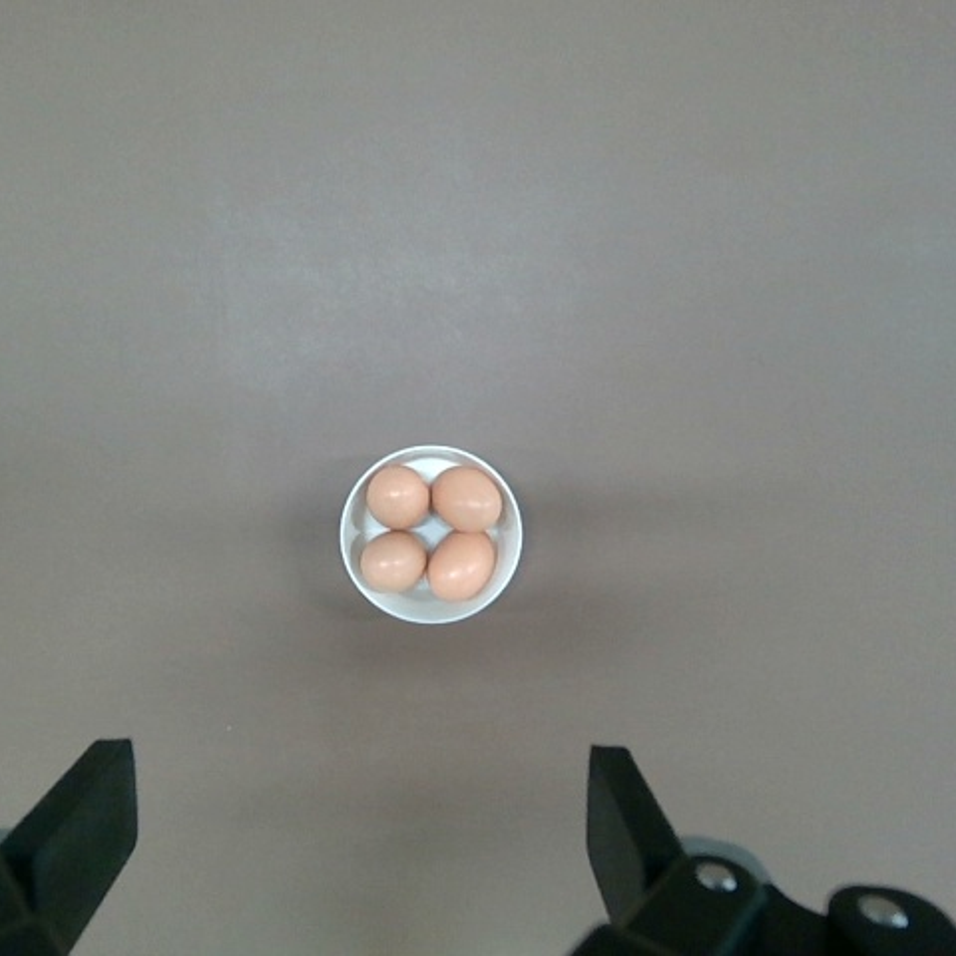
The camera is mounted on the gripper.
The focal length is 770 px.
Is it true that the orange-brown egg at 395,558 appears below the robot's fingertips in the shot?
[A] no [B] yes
A
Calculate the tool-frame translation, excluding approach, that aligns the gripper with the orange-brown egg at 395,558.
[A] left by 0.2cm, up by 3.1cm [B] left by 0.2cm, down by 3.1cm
B
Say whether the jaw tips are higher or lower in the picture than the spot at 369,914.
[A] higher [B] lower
A
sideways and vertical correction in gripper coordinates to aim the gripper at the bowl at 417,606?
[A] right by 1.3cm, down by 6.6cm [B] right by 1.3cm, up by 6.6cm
A
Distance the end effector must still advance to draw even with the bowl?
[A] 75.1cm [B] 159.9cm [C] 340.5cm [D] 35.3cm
D
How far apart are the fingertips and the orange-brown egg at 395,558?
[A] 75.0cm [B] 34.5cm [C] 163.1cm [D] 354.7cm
B
